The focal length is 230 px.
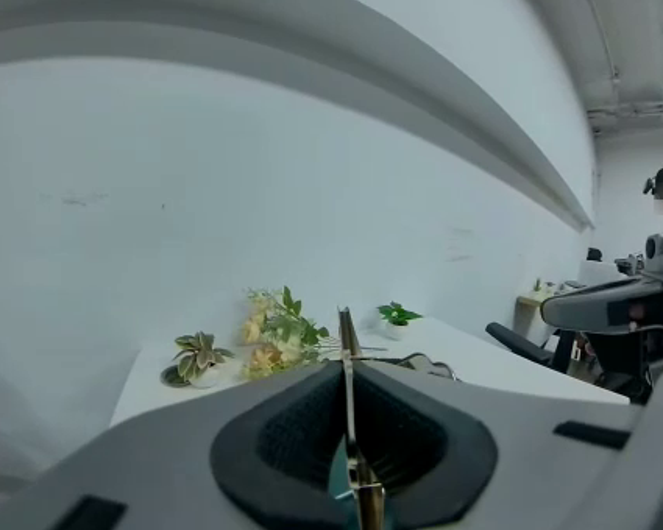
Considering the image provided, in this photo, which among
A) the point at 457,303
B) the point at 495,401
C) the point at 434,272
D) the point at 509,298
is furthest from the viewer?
the point at 509,298

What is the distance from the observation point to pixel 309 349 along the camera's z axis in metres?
0.426

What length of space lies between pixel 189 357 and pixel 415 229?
619mm

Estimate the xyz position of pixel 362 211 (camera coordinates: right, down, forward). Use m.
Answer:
(0.076, -0.131, 0.558)

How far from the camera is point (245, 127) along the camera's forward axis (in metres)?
0.397

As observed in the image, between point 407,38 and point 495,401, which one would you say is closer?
point 495,401

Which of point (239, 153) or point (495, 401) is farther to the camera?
point (239, 153)

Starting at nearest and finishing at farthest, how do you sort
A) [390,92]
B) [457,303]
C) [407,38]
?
[407,38]
[390,92]
[457,303]

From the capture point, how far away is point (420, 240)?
0.673 m

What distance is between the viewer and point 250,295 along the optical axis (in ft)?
1.546

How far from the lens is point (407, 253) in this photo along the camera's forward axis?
0.657m

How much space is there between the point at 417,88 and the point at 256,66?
0.459m

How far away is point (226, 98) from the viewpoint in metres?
0.367

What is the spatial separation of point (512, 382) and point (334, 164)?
0.605m

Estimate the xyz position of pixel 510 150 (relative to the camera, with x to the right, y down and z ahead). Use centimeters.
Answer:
(80.4, -49.7, 81.1)

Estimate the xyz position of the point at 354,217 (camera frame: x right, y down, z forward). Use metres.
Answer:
(0.056, -0.114, 0.551)

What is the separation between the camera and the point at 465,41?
41.7 centimetres

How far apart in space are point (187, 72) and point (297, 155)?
0.277 m

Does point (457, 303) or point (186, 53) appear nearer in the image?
point (186, 53)

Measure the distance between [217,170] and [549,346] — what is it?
8.671ft

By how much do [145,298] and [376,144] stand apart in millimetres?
614

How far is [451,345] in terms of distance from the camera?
0.556 metres

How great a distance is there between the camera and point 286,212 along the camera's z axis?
0.473 m
